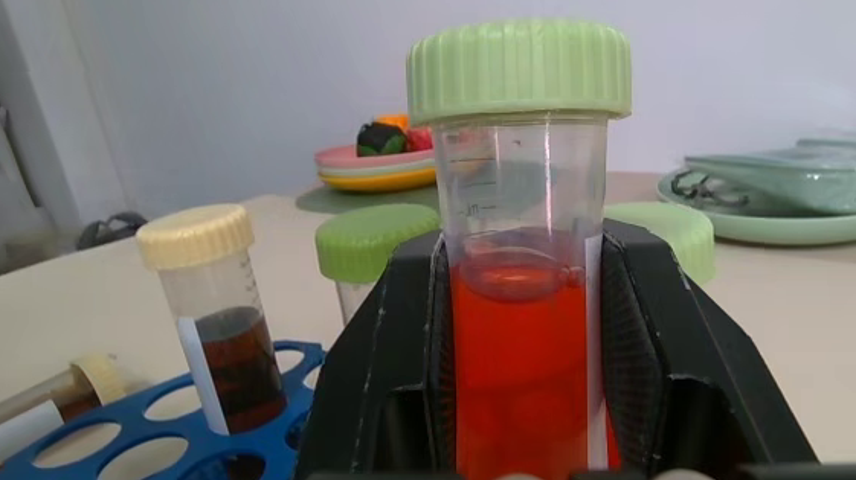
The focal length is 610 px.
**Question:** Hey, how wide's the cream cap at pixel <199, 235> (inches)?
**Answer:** 1.4 in

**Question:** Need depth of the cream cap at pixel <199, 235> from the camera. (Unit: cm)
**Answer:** 20.0 cm

